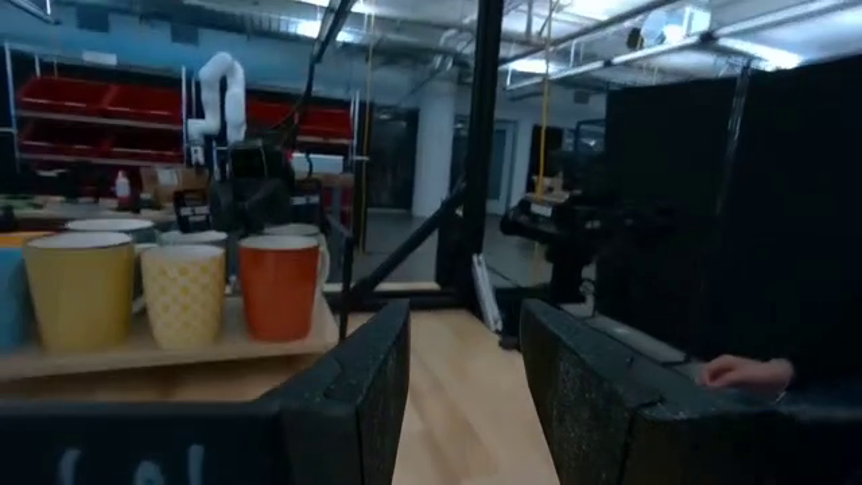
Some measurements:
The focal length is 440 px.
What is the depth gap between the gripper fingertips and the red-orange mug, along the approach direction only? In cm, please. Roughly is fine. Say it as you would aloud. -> Thirty-six centimetres.
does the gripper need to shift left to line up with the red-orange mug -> Yes.
